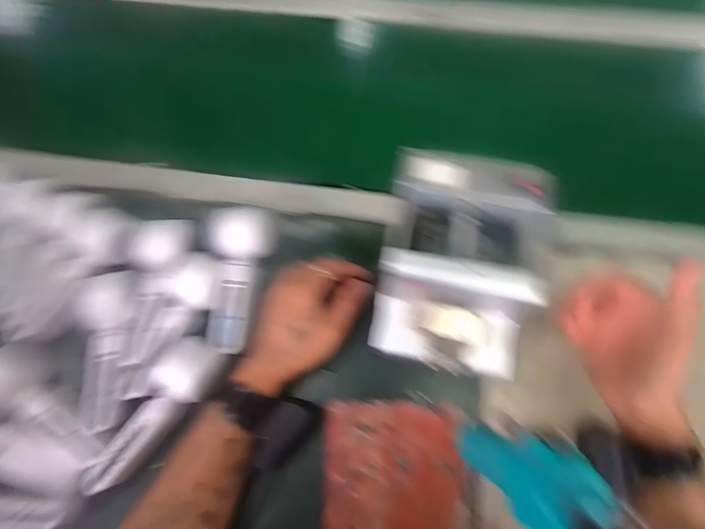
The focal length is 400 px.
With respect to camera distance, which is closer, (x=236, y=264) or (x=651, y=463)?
(x=651, y=463)

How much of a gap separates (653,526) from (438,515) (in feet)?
0.577

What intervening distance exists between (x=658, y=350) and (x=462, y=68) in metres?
0.447

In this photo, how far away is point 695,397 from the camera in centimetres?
61.2

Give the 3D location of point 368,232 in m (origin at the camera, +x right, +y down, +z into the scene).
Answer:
(0.020, -0.040, 0.493)

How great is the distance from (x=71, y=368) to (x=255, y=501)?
0.829ft

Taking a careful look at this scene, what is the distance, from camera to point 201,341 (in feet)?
1.414

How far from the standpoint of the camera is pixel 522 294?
0.321 metres

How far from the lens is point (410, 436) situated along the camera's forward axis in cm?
38.5

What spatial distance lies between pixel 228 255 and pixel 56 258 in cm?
19.8

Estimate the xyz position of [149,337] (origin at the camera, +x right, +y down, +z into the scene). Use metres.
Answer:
(-0.221, 0.080, 0.434)

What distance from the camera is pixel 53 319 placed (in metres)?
0.451

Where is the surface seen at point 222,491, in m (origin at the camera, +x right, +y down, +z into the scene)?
(-0.121, 0.211, 0.371)

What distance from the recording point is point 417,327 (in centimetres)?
38.1

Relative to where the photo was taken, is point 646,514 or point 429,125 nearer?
point 646,514

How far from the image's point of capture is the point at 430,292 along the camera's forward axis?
390mm

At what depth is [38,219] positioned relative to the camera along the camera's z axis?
0.470 meters

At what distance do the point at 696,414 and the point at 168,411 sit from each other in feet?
2.433

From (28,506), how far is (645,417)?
1.862ft

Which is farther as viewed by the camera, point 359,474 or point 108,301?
point 108,301

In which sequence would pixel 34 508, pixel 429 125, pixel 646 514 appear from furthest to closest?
pixel 429 125
pixel 34 508
pixel 646 514

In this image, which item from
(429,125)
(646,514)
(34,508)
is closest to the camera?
(646,514)

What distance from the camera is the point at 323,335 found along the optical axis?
1.367ft
